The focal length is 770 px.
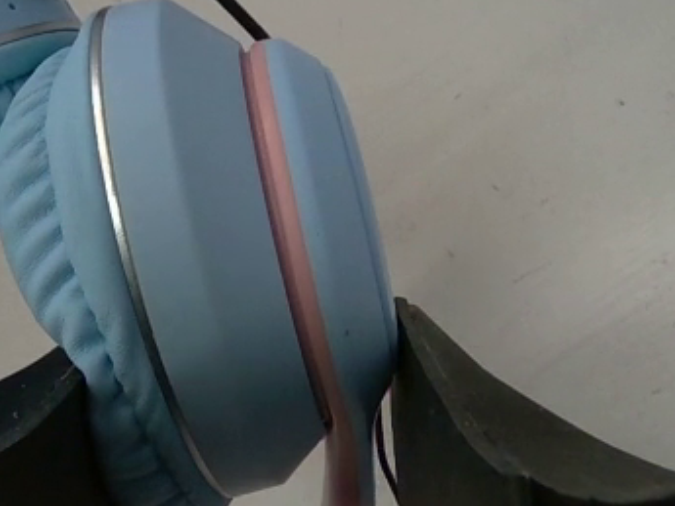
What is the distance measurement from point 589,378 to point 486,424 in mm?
179

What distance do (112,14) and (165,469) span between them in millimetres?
68

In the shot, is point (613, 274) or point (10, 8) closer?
point (10, 8)

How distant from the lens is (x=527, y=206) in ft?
0.938

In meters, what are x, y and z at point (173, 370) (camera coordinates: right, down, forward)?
(-0.022, 0.016, 0.101)

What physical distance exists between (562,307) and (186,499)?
7.17 inches

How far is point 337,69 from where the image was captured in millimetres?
369

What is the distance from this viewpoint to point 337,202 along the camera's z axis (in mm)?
113

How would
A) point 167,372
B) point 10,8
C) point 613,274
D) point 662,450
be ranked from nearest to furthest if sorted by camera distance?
point 167,372 → point 10,8 → point 662,450 → point 613,274

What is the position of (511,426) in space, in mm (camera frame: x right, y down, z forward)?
(20, 20, 88)

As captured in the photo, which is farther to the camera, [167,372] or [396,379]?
[396,379]

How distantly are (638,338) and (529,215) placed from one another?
2.37 inches

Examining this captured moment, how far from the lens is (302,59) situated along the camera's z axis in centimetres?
12.3

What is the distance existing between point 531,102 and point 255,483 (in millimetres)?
222

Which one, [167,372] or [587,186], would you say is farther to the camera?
[587,186]

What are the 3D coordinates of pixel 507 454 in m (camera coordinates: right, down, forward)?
(0.017, 0.020, 0.079)

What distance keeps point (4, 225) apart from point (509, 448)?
0.241 ft

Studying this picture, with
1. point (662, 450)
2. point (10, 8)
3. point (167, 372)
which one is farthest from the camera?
point (662, 450)

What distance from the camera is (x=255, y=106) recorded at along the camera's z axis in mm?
114

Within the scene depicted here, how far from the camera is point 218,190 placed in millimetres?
103

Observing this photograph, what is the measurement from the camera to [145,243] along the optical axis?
0.099 metres

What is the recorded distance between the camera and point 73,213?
0.100 meters

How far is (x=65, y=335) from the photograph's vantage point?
0.336 ft
